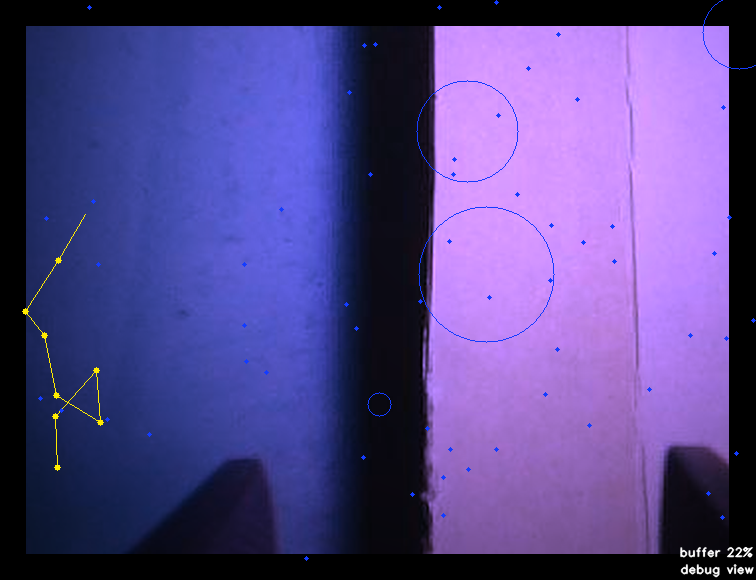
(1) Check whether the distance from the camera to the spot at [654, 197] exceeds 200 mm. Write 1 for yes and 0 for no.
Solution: 1
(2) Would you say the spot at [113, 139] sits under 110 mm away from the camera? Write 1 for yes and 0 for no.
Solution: 0
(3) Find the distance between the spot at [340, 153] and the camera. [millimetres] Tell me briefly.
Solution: Somewhere near 289 mm.
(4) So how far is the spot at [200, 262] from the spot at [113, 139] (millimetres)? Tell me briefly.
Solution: roughly 39 mm
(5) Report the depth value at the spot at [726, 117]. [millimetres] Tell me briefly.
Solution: It's roughly 345 mm from the lens.
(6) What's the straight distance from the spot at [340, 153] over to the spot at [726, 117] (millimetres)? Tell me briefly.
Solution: About 149 mm, straight-line.
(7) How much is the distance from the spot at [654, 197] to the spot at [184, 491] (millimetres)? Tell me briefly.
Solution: approx 180 mm
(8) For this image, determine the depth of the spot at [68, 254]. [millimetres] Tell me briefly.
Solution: Roughly 258 mm.
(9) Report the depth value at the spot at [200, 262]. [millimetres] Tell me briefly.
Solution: Maybe 270 mm.
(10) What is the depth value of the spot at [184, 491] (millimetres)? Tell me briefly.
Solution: It's roughly 263 mm from the lens.
